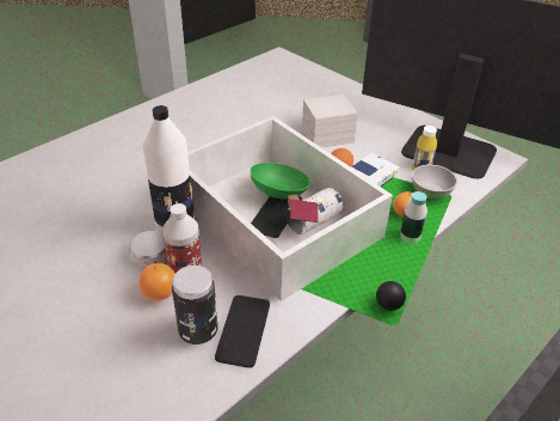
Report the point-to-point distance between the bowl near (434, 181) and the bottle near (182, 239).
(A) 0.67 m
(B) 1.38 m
A
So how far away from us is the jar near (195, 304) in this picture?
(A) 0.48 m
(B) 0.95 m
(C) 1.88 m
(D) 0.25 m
B
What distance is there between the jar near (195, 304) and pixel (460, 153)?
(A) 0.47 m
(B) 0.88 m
B
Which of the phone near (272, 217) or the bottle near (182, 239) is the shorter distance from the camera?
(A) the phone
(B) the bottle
B
